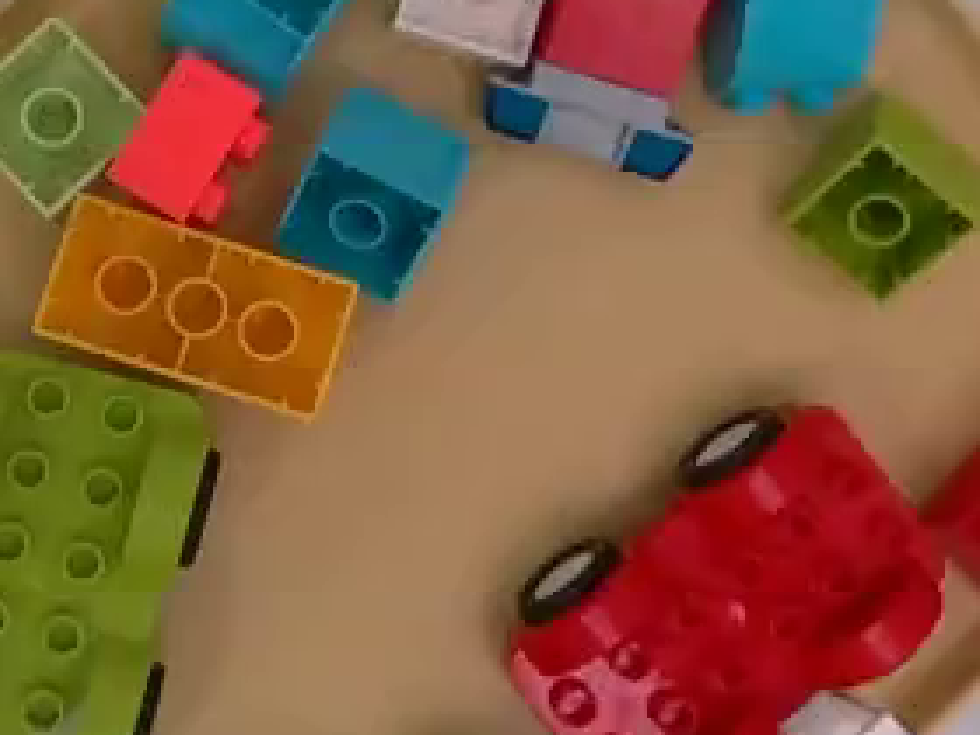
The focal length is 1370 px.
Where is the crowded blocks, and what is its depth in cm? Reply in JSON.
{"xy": [197, 309], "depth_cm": 29.9}
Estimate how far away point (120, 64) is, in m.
0.320
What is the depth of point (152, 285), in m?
0.297
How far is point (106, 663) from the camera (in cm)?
28.9
